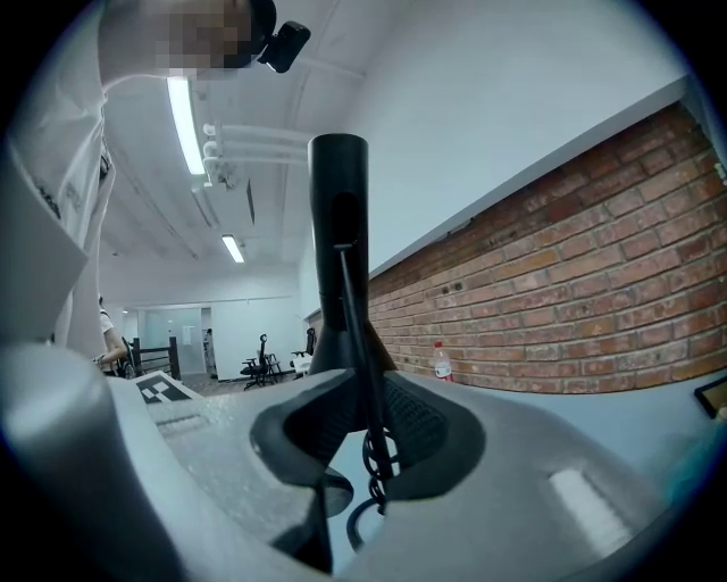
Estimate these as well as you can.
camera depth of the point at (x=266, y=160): 1.284m
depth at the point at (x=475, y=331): 0.612m
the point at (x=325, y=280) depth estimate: 0.141m
